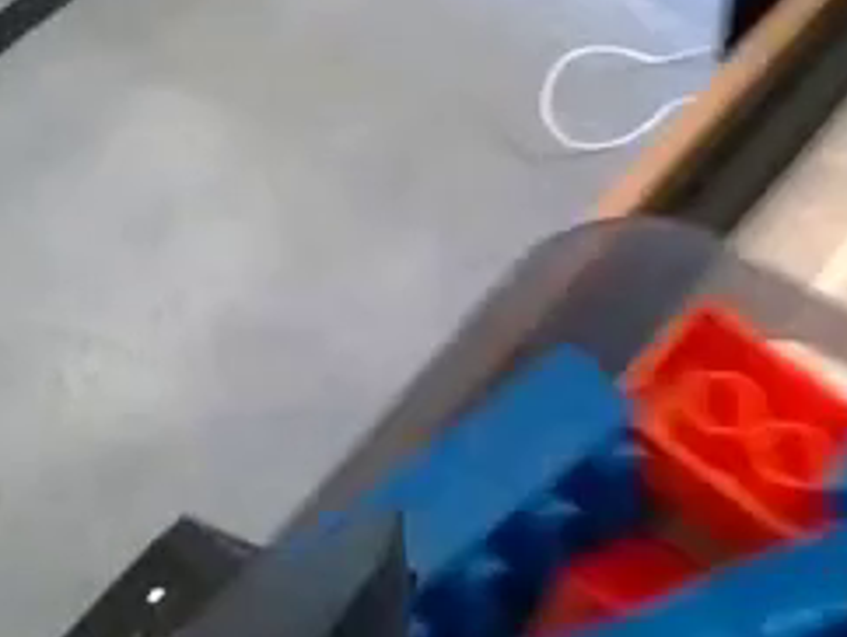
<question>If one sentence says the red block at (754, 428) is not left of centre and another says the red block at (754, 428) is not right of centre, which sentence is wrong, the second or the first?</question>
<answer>the second</answer>
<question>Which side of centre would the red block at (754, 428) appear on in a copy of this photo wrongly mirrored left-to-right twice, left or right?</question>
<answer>right</answer>
